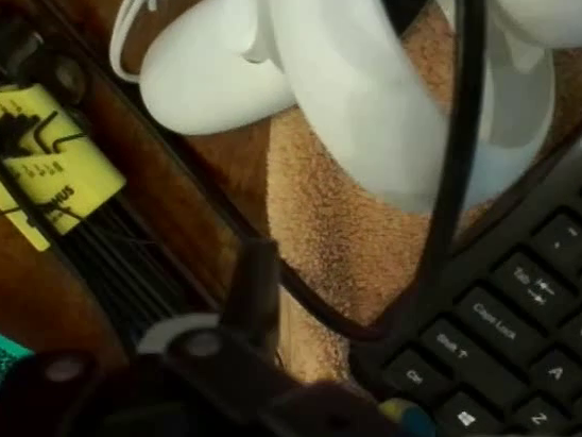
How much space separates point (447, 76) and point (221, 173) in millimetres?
92

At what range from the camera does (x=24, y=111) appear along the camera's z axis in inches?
11.05

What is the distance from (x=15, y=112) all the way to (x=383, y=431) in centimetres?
22.9

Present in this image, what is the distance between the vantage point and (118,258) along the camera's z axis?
295 mm

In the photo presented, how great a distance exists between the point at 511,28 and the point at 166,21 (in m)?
0.139

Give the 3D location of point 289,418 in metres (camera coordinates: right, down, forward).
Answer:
(0.000, 0.023, 0.092)

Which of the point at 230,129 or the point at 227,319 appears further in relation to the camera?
the point at 230,129

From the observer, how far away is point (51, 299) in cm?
33.7

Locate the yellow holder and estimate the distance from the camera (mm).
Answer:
[83,180], 284 mm

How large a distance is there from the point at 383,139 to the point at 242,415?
3.46 inches

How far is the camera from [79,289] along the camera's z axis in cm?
33.0

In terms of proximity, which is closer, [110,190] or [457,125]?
[457,125]

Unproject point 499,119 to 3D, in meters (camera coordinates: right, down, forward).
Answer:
(0.052, -0.024, 0.189)

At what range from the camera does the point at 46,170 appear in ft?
0.931

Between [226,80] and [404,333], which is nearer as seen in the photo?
[226,80]

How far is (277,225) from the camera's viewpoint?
0.282 m

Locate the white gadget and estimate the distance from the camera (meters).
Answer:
[334,47], 0.164 meters

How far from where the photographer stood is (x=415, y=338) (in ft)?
0.892

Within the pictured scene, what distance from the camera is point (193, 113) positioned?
0.251 meters
